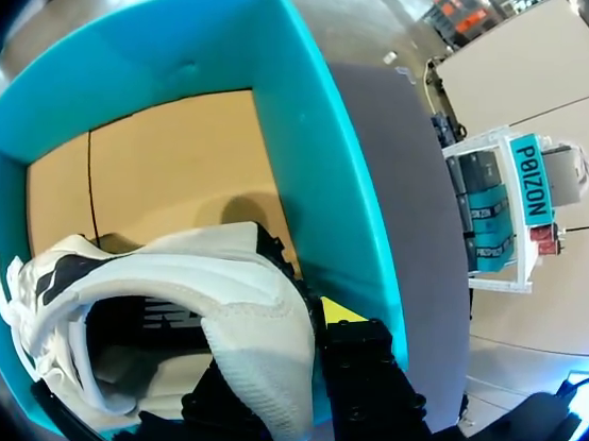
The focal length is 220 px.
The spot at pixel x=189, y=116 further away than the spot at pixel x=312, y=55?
Yes

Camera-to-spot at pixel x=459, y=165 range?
0.934 m

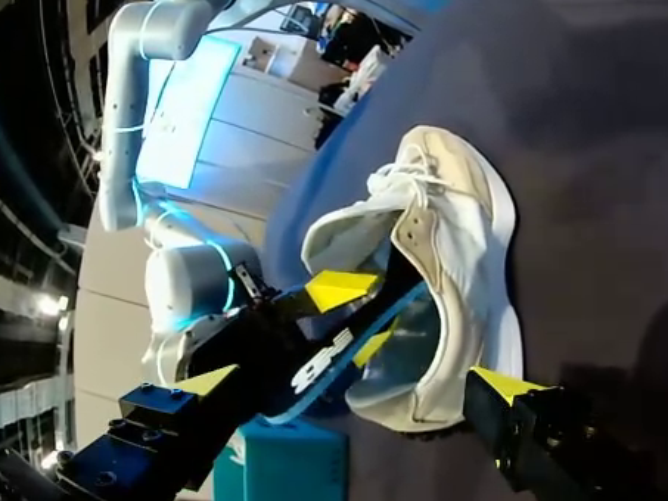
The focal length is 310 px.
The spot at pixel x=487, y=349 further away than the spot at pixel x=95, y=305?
No

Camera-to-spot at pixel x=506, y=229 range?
0.220 m

